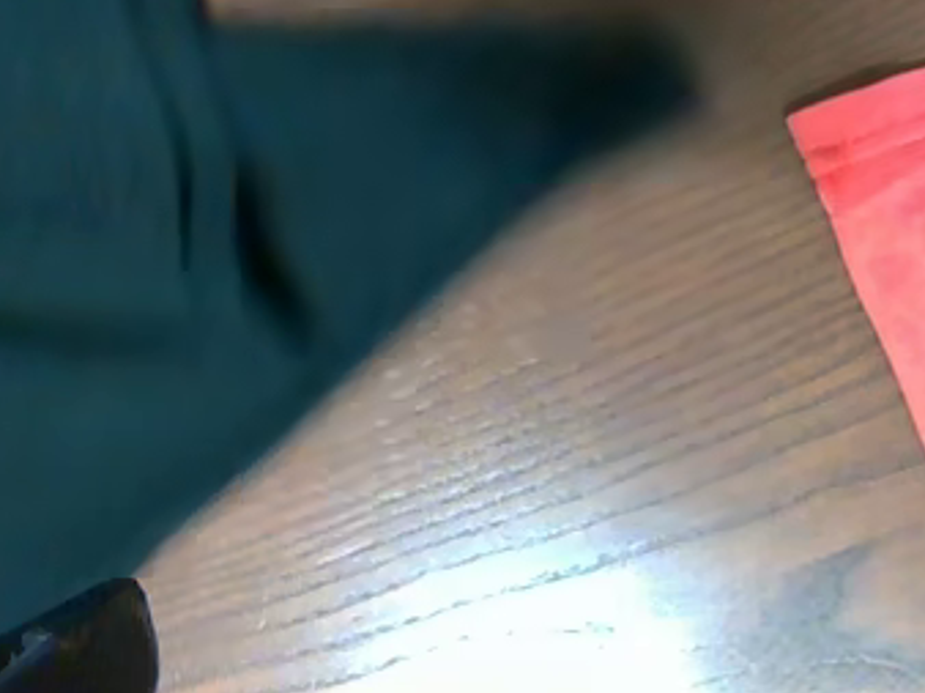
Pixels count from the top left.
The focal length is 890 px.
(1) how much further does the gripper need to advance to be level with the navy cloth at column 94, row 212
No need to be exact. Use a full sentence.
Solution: In the gripper's forward direction, the gap from the tips to the navy cloth at column 94, row 212 measures 0.17 m.
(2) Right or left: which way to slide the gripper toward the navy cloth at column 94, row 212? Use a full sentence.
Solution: Aligning the TCP with the navy cloth at column 94, row 212 requires a shift to the left.
